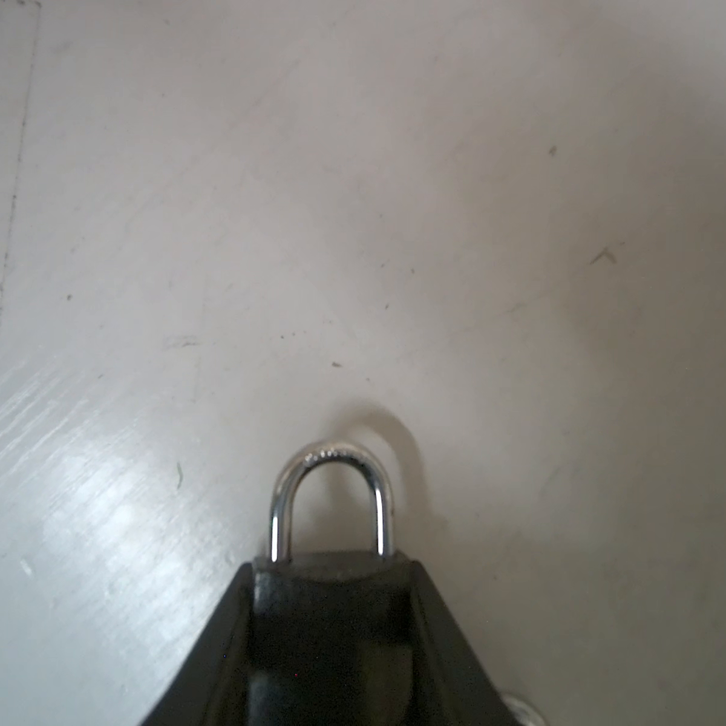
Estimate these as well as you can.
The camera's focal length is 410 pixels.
How far is the dark padlock located at column 331, row 639 from the end effector fingertips? No need to be exact. Answer: 2 cm
